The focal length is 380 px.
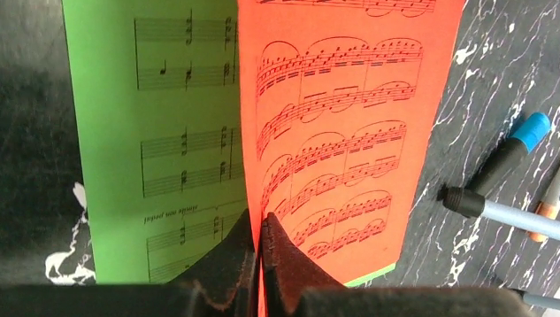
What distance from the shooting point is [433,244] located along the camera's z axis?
0.325m

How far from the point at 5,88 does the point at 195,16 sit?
0.064 meters

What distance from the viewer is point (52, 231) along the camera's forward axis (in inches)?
5.22

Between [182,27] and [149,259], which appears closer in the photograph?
[182,27]

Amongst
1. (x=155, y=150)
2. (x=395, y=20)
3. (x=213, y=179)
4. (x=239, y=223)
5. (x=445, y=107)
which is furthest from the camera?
(x=445, y=107)

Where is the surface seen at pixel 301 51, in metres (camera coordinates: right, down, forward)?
(0.009, -0.046, 0.166)

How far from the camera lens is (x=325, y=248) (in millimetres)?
232

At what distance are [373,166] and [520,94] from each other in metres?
0.171

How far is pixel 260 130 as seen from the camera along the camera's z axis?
15.2 centimetres

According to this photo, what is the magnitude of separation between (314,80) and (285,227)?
77mm

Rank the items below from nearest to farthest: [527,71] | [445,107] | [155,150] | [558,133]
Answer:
[155,150], [445,107], [527,71], [558,133]

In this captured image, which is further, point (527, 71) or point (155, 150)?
point (527, 71)

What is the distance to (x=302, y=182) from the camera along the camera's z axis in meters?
0.197

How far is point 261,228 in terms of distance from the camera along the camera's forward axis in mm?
118

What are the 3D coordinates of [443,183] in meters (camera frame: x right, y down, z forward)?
(0.124, 0.019, 0.294)

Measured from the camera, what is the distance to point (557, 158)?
0.431m

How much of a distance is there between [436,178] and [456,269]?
147 millimetres

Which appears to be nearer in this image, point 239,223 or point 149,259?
point 239,223

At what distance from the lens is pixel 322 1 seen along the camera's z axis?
16.4 cm

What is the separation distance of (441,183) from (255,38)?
0.211m

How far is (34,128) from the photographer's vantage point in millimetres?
118

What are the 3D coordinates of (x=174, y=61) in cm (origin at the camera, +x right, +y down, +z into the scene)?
(-3.8, -3.5, 13.7)
